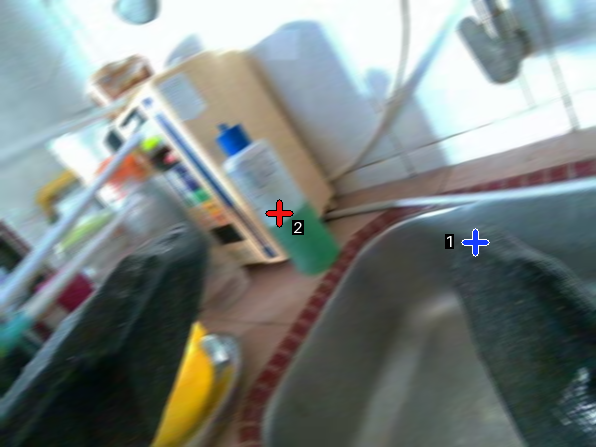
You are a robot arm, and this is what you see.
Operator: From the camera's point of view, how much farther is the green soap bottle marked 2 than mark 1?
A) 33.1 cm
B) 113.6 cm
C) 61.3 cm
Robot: A) 33.1 cm
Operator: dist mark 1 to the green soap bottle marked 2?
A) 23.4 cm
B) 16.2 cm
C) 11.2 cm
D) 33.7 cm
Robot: D) 33.7 cm
